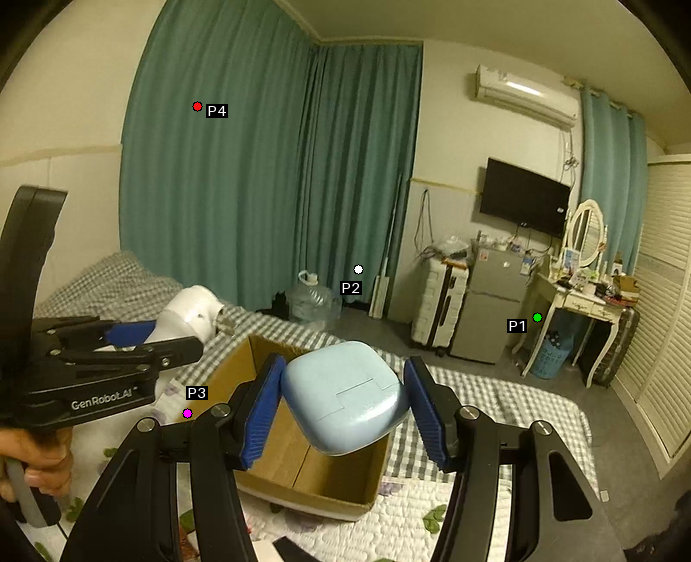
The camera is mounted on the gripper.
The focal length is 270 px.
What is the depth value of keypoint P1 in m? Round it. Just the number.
1.6

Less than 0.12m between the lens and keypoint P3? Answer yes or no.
no

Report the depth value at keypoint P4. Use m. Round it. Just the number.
0.9

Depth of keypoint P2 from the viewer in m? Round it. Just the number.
2.2

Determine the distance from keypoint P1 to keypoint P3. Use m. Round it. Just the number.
2.1

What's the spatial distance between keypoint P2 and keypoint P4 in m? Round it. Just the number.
1.7

